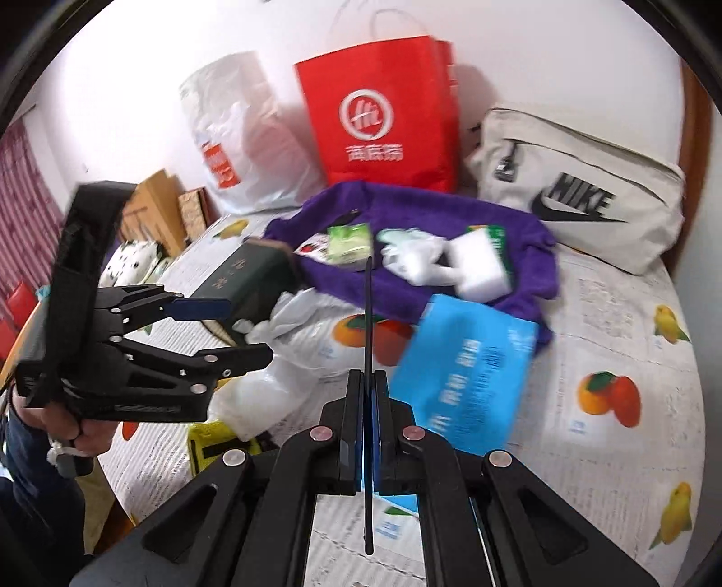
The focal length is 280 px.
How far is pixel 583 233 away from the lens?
274 mm

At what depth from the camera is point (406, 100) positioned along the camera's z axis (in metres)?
0.302

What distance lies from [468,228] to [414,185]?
11.7cm

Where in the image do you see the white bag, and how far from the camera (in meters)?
(244,136), 0.363 meters

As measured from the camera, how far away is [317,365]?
259 millimetres

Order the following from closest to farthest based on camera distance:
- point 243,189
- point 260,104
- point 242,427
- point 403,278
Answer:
1. point 242,427
2. point 403,278
3. point 260,104
4. point 243,189

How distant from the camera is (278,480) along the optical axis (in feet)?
0.185

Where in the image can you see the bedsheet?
(609, 325)

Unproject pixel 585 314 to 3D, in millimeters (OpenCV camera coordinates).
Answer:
(239, 8, 234)

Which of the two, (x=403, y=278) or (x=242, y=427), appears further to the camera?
(x=403, y=278)

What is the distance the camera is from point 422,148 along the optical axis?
1.147 feet

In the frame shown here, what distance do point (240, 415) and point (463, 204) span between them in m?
0.374

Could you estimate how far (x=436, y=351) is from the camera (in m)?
0.180

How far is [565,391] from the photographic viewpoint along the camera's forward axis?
0.619 feet

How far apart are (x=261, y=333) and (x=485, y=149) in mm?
391

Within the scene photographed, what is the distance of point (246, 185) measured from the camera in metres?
0.437

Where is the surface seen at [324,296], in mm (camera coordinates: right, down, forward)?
(-49, -12, 318)

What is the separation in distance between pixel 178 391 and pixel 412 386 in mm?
133
